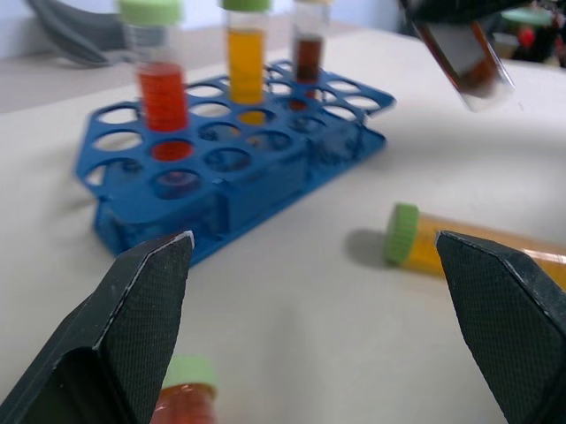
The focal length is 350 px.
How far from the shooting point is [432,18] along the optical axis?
17.3 cm

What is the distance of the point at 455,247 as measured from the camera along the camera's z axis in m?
0.091

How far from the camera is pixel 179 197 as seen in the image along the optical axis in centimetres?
17.6

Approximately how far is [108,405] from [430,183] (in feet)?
0.876

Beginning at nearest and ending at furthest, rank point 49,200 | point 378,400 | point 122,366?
1. point 122,366
2. point 378,400
3. point 49,200

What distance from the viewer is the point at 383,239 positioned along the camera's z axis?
0.223 metres

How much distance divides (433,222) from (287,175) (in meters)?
0.092

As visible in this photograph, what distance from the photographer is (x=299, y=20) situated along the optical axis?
0.910ft

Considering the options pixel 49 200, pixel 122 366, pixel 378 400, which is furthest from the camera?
pixel 49 200

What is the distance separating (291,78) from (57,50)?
31.9 cm

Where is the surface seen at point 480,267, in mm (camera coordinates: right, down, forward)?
(45, 12, 80)

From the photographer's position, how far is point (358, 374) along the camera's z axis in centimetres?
15.2

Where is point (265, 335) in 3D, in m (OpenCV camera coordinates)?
(-0.009, 0.058, 0.165)

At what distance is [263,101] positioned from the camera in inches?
10.65

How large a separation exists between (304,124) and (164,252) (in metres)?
0.188

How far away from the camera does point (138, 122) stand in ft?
0.763

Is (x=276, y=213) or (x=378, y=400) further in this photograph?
(x=276, y=213)

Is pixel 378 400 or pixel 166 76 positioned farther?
pixel 166 76

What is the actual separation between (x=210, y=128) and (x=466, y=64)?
16.0 centimetres

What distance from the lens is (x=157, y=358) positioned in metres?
0.074

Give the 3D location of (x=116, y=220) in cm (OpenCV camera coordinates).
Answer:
(-7.9, 0.3, 16.5)

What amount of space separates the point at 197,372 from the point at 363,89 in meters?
0.261

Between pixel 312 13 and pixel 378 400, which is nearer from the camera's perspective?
pixel 378 400
